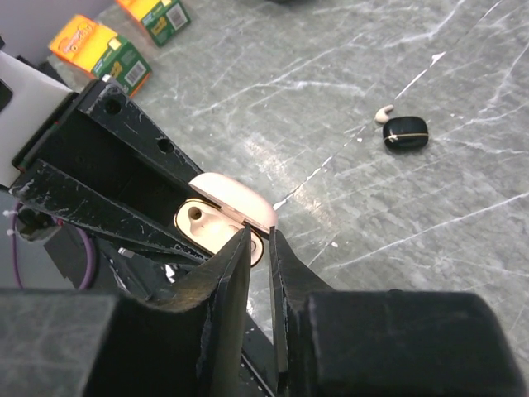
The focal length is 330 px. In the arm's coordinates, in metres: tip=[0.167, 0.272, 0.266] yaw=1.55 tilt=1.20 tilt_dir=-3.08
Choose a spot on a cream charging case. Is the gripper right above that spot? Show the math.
Cream charging case: pixel (207, 223)
Going straight down, the gripper lands at: (311, 277)
Offset right in the image: about -0.035 m
Offset up in the image: about 0.013 m
Image right, in the arm's axes = (cos(yaw), sin(yaw)) = (cos(1.55), sin(1.55)) = (0.021, 1.000)
Image up, in the arm's axes = (-sin(yaw), cos(yaw)) = (-1.000, 0.021)
Move = offset right * image right + offset up * image up = -0.035 * (0.021, 1.000) + 0.013 * (-1.000, 0.021) = (-0.014, -0.035) m
Goal = tip + move = (0.167, 0.272) + (-0.014, -0.035) = (0.153, 0.237) m
Distance to move = sqrt((-0.014)^2 + (-0.035)^2) = 0.038 m
Lined up (within 0.02 m)? 0.038 >= 0.02, so no
